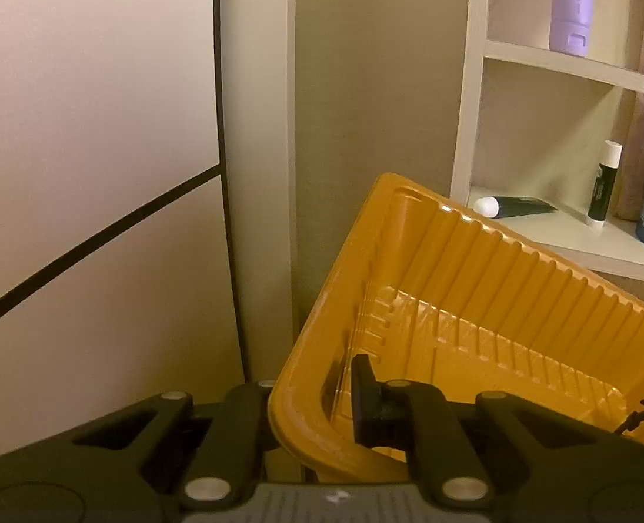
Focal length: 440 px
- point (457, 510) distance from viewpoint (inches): 2.1
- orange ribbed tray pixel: (524, 297)
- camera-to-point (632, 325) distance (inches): 9.9
